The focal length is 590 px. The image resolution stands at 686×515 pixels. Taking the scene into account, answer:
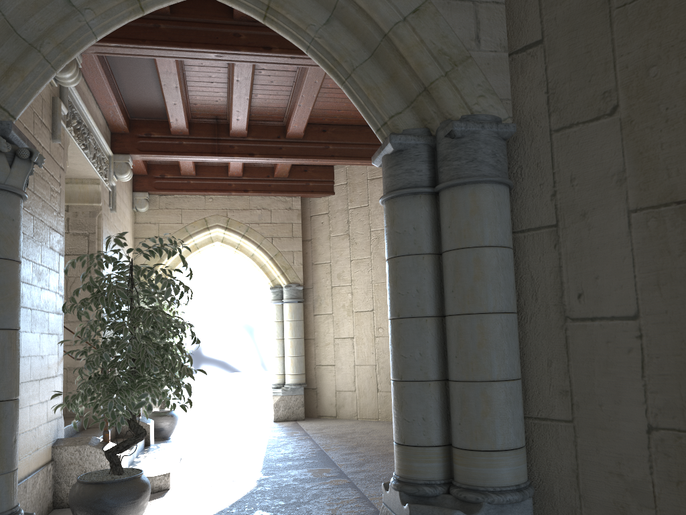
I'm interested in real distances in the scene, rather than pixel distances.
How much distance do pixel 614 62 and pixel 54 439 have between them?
3.75m

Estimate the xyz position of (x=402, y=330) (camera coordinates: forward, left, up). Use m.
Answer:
(2.20, -0.22, -0.17)

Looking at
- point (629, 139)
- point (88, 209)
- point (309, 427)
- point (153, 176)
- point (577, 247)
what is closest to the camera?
point (629, 139)

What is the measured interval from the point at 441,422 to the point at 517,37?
147cm

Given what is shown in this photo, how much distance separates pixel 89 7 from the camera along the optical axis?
2.06 m

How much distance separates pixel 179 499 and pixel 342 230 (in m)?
4.59

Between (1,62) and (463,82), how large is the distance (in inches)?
62.5

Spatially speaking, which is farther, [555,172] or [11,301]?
[555,172]

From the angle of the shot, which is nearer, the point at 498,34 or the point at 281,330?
the point at 498,34

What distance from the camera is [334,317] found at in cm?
778

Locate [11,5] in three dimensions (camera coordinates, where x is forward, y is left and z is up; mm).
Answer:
(1932, 1079, 911)

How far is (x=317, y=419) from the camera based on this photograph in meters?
7.68

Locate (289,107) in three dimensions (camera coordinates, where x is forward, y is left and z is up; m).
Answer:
(5.89, 0.54, 1.76)

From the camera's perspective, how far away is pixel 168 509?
11.9 ft

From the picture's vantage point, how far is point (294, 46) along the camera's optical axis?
4.06 meters

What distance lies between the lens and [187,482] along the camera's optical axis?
4.33 meters

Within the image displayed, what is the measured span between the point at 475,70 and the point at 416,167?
41 cm

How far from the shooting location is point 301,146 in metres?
6.35

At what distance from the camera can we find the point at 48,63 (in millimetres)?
2063

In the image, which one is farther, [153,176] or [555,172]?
[153,176]

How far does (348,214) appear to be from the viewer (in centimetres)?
777

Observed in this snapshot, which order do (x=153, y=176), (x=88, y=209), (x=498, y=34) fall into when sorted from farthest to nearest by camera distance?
(x=153, y=176)
(x=88, y=209)
(x=498, y=34)

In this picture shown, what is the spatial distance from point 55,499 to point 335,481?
5.97ft
